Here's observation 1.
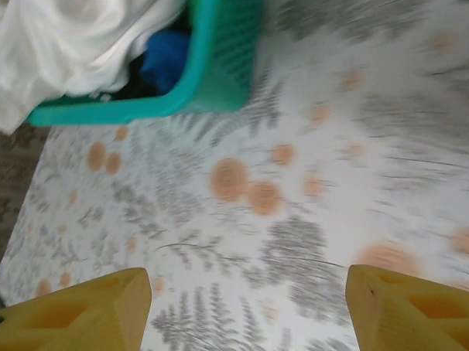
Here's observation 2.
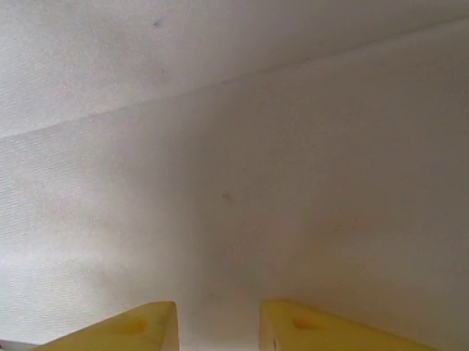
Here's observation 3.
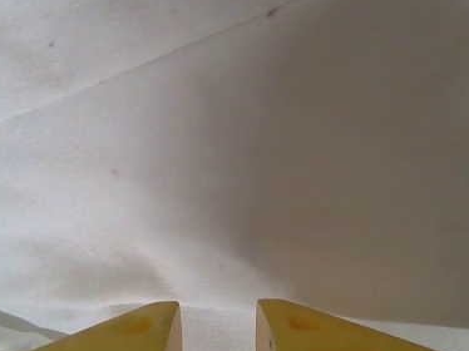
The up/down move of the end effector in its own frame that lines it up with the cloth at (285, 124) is 26 mm up.
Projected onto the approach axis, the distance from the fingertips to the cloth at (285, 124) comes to 35 mm.
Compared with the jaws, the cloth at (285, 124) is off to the right.
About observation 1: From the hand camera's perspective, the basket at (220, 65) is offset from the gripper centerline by 46 mm up.
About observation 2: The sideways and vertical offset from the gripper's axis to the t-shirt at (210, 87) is 2 mm to the left and 43 mm up.
